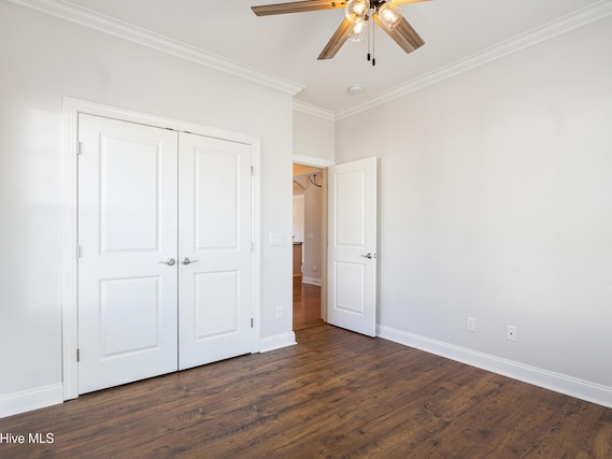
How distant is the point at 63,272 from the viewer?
7.48 ft

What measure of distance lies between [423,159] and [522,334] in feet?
6.10

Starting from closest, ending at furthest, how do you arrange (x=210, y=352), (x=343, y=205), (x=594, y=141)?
(x=594, y=141) < (x=210, y=352) < (x=343, y=205)

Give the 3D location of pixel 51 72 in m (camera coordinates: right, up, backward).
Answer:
(-1.79, 1.10, -2.27)

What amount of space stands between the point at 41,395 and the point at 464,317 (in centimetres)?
344

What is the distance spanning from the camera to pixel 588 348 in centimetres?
243

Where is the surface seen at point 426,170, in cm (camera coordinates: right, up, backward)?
(126, 62, -346)

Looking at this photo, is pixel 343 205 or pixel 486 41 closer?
pixel 486 41

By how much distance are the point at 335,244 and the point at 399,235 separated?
885mm

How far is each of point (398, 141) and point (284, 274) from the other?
1.96m

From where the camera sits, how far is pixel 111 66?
251 centimetres

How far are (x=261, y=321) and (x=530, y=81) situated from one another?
10.5ft

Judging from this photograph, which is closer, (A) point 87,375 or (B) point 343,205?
(A) point 87,375

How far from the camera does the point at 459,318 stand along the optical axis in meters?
3.16

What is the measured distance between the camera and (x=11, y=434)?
1.91 m

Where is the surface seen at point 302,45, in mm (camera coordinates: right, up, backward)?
(-30, 1576, -2806)

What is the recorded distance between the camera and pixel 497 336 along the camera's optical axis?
2.90 m

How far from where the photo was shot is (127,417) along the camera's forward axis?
2.11 metres

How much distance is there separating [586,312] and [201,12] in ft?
11.8

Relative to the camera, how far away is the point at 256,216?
10.7 feet

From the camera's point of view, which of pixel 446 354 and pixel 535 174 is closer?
pixel 535 174

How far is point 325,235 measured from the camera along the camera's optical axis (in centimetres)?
445

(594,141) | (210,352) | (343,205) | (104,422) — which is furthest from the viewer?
(343,205)
